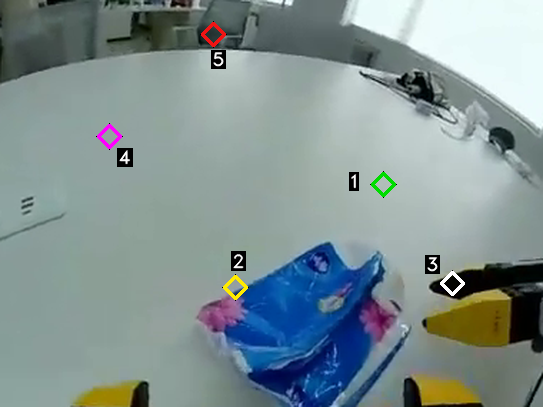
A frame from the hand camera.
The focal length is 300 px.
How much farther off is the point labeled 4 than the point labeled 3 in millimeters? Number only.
133

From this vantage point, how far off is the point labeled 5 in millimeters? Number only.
2499

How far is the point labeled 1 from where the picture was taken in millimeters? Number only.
380

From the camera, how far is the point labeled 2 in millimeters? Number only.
207

